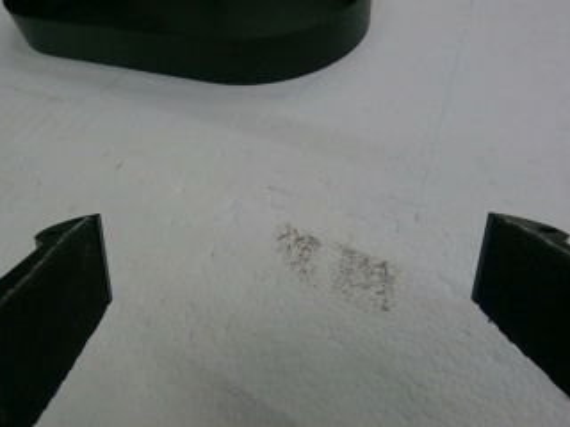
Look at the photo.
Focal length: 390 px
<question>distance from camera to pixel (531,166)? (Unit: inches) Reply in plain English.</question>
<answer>From where the picture was taken, pixel (531,166) is about 7.1 inches away.</answer>
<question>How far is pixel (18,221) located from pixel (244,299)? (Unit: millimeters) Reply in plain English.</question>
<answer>As the crow flies, pixel (18,221) to pixel (244,299) is 123 millimeters.</answer>
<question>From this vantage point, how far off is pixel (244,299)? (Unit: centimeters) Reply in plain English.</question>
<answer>Pixel (244,299) lies at roughly 14.8 centimeters from the camera.</answer>
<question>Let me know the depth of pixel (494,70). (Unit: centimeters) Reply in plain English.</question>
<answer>Looking through the camera, pixel (494,70) is about 22.5 centimeters away.</answer>
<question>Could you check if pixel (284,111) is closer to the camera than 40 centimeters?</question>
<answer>Yes</answer>
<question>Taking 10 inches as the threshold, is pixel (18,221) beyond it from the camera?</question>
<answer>No</answer>
